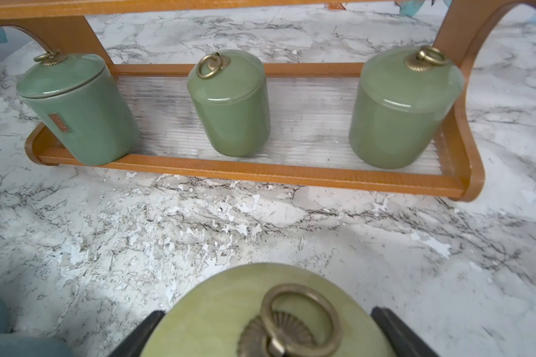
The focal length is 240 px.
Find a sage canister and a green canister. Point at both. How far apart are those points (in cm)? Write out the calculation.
Sage canister: at (227, 83), depth ≈ 20.8 cm
Green canister: at (411, 81), depth ≈ 17.5 cm
Offset in the image plane ≈ 13.9 cm
Depth offset = 20.8 − 17.5 = 3.3 cm
Distance = √(offset in the image plane² + depth offset²) = √(13.9² + 3.3²) = 14.3 cm
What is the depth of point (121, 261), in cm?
24.1
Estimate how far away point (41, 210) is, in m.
0.285
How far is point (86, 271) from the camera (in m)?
0.240
